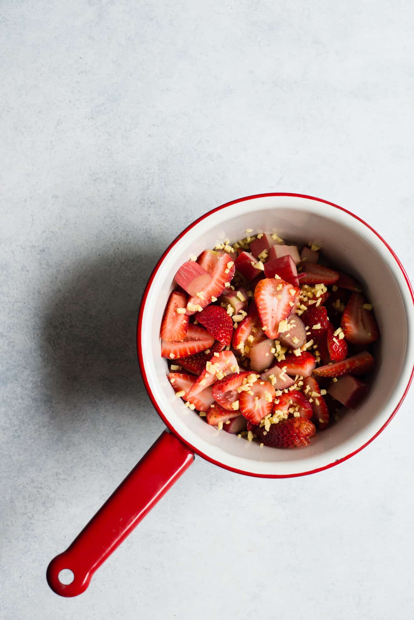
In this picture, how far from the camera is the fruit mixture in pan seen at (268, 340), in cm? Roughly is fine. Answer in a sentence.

In this image, the depth of the fruit mixture in pan seen at (268, 340) is roughly 47 cm.

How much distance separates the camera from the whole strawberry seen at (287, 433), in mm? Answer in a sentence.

In camera coordinates, the whole strawberry seen at (287, 433) has a depth of 449 mm.

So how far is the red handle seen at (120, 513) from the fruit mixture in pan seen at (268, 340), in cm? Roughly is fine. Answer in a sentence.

Taking depth into account, the red handle seen at (120, 513) and the fruit mixture in pan seen at (268, 340) are 14 cm apart.

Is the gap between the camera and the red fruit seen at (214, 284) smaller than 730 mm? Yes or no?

yes

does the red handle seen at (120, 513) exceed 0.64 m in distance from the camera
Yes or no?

no

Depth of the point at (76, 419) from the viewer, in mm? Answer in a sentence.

The distance between the lens and the point at (76, 419) is 529 mm.

